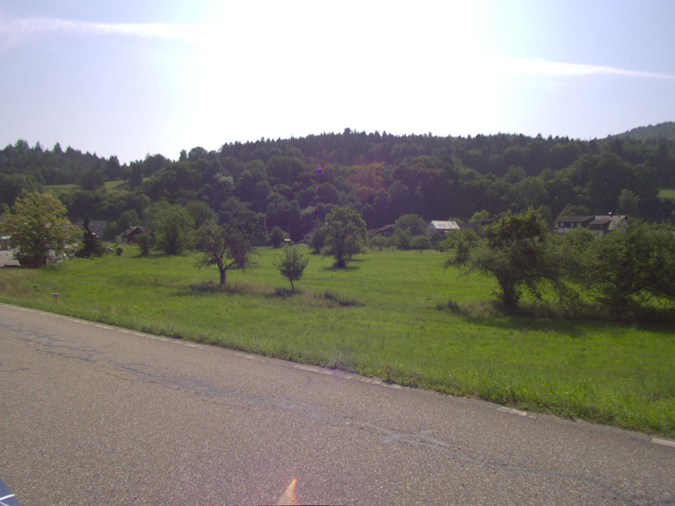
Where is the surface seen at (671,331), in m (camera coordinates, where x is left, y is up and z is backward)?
(-21.72, -4.99, -29.24)

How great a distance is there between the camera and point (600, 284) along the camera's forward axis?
31988 mm

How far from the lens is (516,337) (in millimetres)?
25158

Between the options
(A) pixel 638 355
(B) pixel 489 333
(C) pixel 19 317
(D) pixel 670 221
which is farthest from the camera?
(D) pixel 670 221

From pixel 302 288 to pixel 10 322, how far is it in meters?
36.3

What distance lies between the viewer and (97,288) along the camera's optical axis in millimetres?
43641

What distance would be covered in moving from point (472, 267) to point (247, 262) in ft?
71.6

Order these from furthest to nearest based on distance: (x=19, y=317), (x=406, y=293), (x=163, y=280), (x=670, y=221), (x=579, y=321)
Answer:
(x=163, y=280), (x=406, y=293), (x=670, y=221), (x=579, y=321), (x=19, y=317)

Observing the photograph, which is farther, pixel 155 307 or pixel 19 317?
pixel 155 307

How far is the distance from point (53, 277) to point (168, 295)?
21.2 m

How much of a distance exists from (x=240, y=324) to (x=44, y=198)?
47132 millimetres

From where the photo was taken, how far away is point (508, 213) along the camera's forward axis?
109 ft

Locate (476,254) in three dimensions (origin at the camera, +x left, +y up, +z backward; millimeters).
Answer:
(-10622, -85, -33217)

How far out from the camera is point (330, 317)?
30678mm

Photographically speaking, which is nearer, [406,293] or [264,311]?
[264,311]

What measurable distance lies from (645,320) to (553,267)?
7.22 metres

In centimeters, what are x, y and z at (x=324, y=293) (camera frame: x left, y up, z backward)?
(143, -403, -4305)

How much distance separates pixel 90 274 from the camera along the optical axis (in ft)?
182

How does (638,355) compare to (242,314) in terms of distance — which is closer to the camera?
(638,355)

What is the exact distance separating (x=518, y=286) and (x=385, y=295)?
14220mm

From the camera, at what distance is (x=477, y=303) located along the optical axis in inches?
1507

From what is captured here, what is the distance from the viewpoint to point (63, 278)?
49449mm

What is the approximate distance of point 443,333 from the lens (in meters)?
26.1
